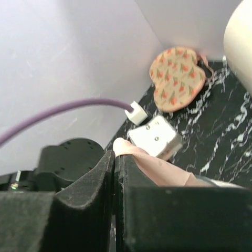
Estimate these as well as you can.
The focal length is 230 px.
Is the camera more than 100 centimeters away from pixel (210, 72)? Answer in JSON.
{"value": false}
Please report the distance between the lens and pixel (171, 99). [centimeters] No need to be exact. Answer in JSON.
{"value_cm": 71}
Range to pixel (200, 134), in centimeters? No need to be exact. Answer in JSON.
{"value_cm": 62}
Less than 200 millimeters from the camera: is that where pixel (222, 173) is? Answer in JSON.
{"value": false}
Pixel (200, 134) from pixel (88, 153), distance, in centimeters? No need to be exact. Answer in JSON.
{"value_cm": 45}
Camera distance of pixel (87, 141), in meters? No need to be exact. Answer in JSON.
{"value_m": 0.25}
